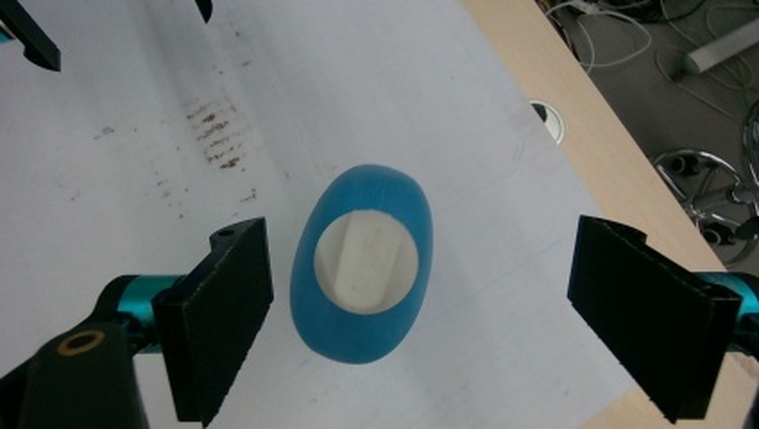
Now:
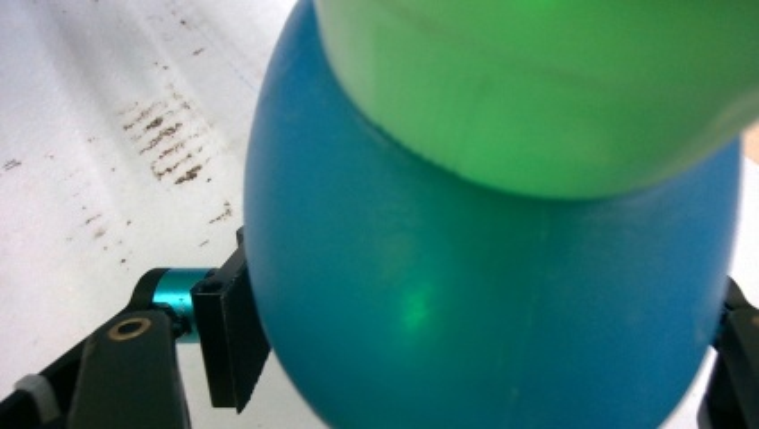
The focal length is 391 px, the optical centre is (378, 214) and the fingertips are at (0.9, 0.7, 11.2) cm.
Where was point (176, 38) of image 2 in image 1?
[231, 48]
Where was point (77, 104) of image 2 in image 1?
[155, 91]
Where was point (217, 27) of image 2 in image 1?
[263, 43]
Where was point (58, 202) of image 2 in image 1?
[139, 165]
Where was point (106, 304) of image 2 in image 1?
[168, 245]
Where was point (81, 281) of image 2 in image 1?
[152, 225]
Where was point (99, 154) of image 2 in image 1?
[168, 134]
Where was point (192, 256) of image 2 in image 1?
[227, 222]
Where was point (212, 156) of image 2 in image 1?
[247, 152]
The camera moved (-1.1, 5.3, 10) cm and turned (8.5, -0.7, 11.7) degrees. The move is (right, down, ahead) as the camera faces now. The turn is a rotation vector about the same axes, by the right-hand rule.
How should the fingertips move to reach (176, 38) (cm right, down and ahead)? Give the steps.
Match in image 1: (231, 48)
Lens distortion: small
Without the rotation = (231, 48) rotated by (-8.5, 0.7, -11.7) degrees = (219, 144)
Parallax in y = 144 − 38 = 106 px
Pixels from centre = 144 − 214 = -70 px
Depth = (focal length × move down − pixels from centre × move ahead) ÷ parallax = (391 × 5.3 − (-70) × 10) ÷ 106 = (2072.3 − (-700)) ÷ 106 = 2772.3 ÷ 106 = 26.2 cm
Right of the camera ≈ -13.8 cm
Down from the camera ≈ -11.9 cm
From the fingertips = (right, down, depth) − fingertips = (-13.8, -11.9, 26.2) − (0.9, 0.7, 11.2) = (-14.7, -12.6, 15.0) cm
Between the fingers? no
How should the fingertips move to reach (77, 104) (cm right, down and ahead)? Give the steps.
Match in image 1: (155, 91)
Lens distortion: small
Without the rotation = (155, 91) rotated by (-8.5, 0.7, -11.7) degrees = (153, 198)
Parallax in y = 198 − 104 = 94 px
Pixels from centre = 198 − 214 = -16 px
Depth = (focal length × move down − pixels from centre × move ahead) ÷ parallax = (391 × 5.3 − (-16) × 10) ÷ 94 = (2072.3 − (-160)) ÷ 94 = 2232.3 ÷ 94 = 23.7 cm
Right of the camera ≈ -18.5 cm
Down from the camera ≈ -6.7 cm
From the fingertips = (right, down, depth) − fingertips = (-18.5, -6.7, 23.7) − (0.9, 0.7, 11.2) = (-19.4, -7.4, 12.5) cm
Between the fingers? no
